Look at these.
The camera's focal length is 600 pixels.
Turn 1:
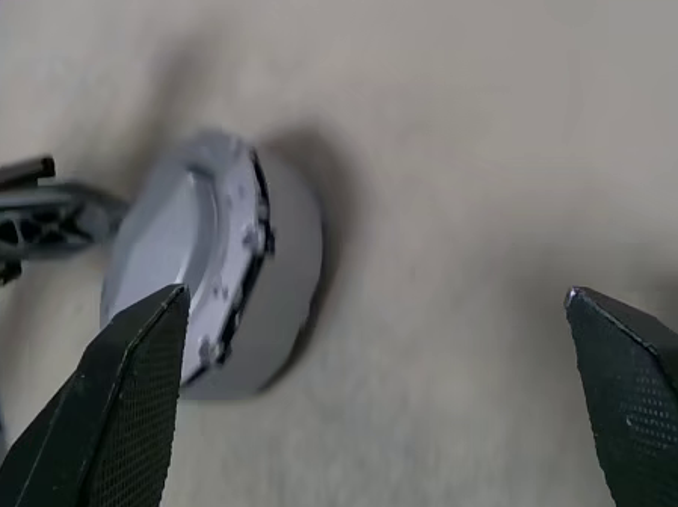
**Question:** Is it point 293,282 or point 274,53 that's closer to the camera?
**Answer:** point 293,282

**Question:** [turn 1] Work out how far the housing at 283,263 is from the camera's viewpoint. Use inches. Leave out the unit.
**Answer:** 6.1

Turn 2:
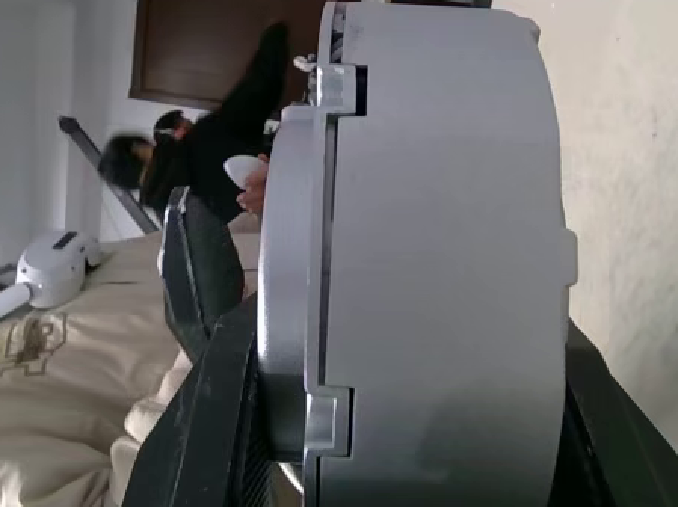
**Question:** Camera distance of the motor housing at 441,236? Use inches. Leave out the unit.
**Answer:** 2.6

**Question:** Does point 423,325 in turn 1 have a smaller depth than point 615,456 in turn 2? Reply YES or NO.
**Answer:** NO

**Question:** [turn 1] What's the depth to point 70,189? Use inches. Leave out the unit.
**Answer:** 8.3

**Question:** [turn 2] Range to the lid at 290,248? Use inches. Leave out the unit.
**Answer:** 2.8

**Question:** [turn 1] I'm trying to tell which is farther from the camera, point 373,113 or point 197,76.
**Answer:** point 197,76

